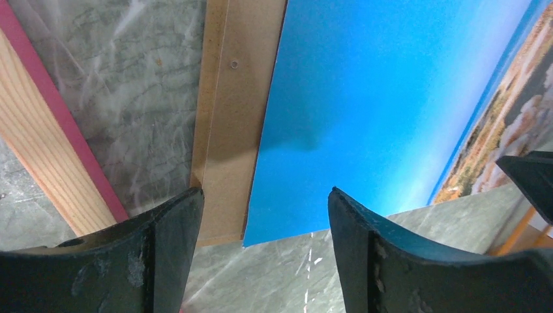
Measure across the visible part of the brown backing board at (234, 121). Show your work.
Real size: about 3.4 cm
Endpoints: (196, 117), (262, 124)
Size in pixels = sqrt((262 - 196)^2 + (124 - 117)^2) = 66 px
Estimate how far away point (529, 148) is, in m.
0.338
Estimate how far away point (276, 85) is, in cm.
13.9
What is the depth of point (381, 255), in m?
0.075
